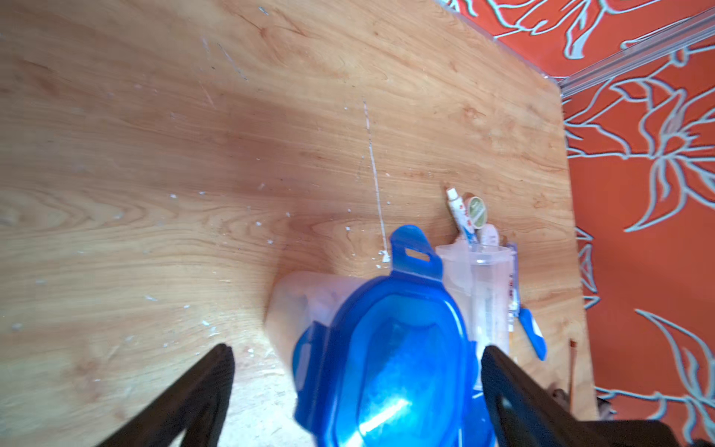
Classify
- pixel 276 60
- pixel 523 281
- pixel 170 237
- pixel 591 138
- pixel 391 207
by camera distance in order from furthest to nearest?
1. pixel 591 138
2. pixel 523 281
3. pixel 391 207
4. pixel 276 60
5. pixel 170 237

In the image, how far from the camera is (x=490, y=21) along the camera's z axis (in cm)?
46.6

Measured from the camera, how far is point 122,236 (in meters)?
0.172

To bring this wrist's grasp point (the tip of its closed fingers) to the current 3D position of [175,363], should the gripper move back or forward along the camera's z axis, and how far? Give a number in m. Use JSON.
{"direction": "forward", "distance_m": 0.085}

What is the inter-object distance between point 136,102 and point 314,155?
0.139 meters

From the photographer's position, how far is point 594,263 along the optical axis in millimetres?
606

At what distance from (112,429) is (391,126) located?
33.9 centimetres

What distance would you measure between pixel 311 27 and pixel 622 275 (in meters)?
0.776

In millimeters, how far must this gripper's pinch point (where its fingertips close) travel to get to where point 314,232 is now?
160

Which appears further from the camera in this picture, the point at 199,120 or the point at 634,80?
the point at 634,80

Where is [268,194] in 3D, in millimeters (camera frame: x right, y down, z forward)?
(-83, -19, 226)

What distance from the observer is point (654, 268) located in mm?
527

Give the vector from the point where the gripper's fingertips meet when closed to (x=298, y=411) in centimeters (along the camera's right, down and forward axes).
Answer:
(-2.5, 2.2, 0.3)

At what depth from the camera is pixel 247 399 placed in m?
0.201

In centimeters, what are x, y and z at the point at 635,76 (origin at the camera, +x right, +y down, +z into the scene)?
(61.1, -29.2, 55.7)

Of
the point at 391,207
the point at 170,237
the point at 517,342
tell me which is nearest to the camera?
the point at 170,237

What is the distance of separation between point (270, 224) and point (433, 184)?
0.714 feet

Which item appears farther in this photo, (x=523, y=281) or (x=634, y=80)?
(x=634, y=80)

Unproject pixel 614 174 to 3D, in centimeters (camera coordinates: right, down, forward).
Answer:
(58.7, -8.9, 57.9)

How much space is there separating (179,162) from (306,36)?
0.175 meters

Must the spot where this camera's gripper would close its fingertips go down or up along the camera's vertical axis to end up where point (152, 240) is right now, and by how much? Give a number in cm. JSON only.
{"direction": "up", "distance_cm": 3.4}

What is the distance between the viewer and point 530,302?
0.435m

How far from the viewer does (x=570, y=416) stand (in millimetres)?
64

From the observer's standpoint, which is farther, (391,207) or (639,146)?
(639,146)

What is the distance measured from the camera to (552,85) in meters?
0.583

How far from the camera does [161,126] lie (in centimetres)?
19.0

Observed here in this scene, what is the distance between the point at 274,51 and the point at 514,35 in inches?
19.79
